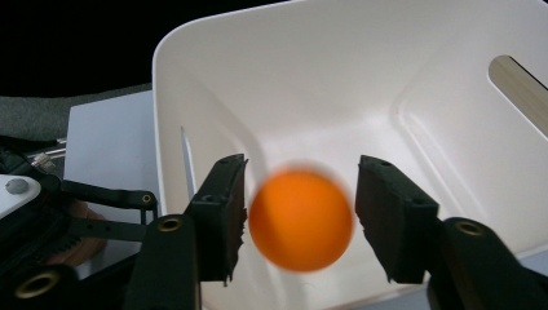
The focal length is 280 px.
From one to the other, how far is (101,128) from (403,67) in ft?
1.080

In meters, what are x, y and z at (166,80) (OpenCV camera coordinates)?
(-0.066, -0.045, 0.172)

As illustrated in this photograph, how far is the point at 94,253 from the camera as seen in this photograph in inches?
9.51

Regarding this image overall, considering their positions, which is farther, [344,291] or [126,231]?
[344,291]

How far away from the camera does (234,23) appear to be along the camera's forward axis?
0.188 meters

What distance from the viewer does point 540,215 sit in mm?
203

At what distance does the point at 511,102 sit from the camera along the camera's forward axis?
0.219 meters

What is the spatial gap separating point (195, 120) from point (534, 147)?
0.255 meters

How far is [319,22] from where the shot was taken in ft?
0.687

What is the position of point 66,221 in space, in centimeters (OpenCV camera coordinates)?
(-12.2, 3.9, 16.4)

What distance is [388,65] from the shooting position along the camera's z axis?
26.3 centimetres

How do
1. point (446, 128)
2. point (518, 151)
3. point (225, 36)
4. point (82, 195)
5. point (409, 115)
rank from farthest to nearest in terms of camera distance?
point (409, 115) > point (446, 128) > point (518, 151) > point (225, 36) > point (82, 195)

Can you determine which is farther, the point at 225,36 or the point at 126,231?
the point at 225,36

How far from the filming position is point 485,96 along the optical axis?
0.234 metres

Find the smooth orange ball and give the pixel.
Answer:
[300,218]

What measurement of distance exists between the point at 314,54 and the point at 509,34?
5.63 inches

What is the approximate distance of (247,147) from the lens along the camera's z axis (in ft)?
0.949

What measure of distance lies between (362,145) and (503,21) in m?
0.149
